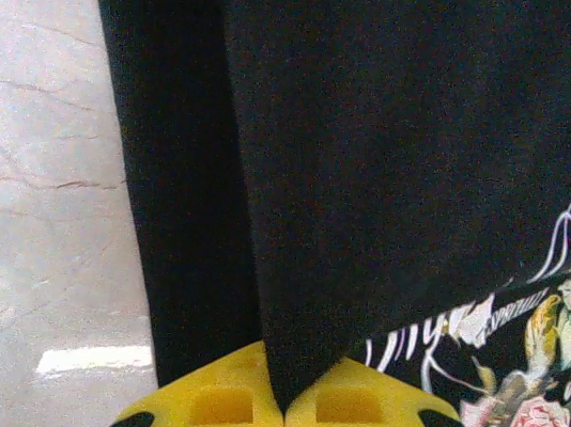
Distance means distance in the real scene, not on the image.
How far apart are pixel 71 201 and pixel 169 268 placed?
0.113 feet

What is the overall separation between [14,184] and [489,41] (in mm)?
177

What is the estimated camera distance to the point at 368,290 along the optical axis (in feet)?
0.50

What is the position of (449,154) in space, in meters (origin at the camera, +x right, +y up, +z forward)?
(0.065, 0.024, 0.167)

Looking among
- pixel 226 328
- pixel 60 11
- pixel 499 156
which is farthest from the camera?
pixel 499 156

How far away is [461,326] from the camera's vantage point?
180 mm

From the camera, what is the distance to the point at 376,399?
7.0cm

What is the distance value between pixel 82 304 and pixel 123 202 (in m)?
0.03

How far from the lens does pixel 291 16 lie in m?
0.13

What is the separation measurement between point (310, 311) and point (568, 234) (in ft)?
0.47

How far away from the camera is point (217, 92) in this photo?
0.415ft

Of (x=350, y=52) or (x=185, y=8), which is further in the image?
(x=350, y=52)

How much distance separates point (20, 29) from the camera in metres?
0.11

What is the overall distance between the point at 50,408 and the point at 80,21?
115mm

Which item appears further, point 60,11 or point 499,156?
point 499,156

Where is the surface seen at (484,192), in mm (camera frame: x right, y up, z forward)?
(84, 9, 176)

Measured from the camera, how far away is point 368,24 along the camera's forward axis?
0.466 feet

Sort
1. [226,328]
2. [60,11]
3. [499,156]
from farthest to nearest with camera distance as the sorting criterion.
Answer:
1. [499,156]
2. [226,328]
3. [60,11]

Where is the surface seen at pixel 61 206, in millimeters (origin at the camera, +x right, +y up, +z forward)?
(-64, 2, 119)

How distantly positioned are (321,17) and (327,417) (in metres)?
0.12

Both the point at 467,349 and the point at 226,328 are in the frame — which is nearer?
the point at 226,328

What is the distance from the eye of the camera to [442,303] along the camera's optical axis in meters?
0.17

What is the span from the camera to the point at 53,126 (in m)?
0.12
